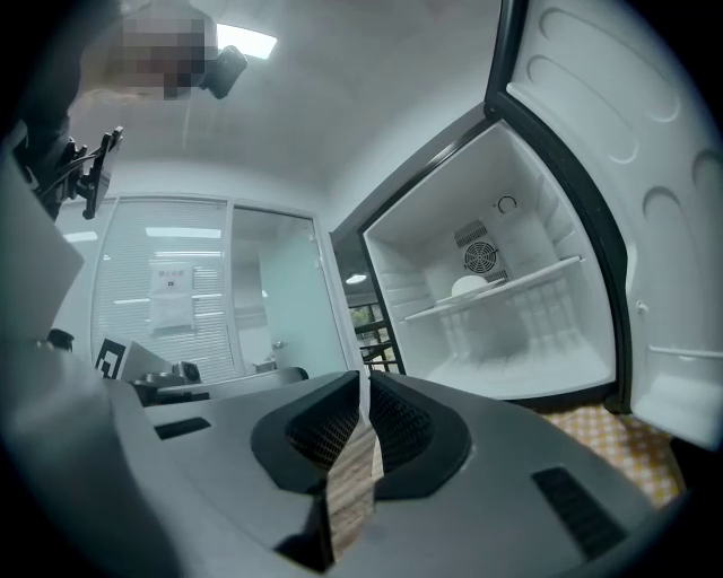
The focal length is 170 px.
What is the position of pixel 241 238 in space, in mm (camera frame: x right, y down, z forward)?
(-1106, -467, 1349)

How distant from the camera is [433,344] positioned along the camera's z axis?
43.3 centimetres

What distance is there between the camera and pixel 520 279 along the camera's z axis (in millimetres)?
212

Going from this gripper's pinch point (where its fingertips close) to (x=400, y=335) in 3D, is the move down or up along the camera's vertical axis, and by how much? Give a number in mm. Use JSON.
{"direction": "down", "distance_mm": 53}

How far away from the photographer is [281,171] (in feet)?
5.890

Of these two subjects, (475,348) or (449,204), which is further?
(475,348)

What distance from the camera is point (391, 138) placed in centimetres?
130.6

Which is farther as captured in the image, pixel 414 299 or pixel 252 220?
pixel 252 220

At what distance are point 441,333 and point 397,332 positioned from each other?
18.9cm

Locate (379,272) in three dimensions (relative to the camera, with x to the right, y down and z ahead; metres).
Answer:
(0.042, -0.040, 0.405)

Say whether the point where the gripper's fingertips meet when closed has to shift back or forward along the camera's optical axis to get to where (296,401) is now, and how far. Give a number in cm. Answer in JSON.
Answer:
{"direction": "back", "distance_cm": 3.4}

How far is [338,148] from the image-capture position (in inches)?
75.63

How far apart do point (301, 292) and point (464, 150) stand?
63.42 inches

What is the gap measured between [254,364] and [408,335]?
4.248 feet

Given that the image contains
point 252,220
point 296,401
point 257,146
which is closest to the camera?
point 296,401

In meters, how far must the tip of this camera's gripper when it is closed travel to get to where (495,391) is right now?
0.294

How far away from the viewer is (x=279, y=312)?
1.417 m

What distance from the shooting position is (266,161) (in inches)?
65.77

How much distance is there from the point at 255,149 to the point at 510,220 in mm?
2682

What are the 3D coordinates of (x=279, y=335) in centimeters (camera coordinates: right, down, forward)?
(-69.9, 39.7, 135.1)

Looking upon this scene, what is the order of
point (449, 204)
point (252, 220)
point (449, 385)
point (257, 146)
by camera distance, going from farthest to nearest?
point (257, 146)
point (252, 220)
point (449, 204)
point (449, 385)

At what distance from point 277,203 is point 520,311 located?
2.093 metres

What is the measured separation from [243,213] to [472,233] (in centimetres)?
187.2

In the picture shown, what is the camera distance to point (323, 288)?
178.9 cm

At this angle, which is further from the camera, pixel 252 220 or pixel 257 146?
pixel 257 146

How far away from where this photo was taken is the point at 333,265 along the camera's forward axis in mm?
1864

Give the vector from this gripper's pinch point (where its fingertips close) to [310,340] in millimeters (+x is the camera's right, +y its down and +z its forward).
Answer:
(-470, 420, 1408)
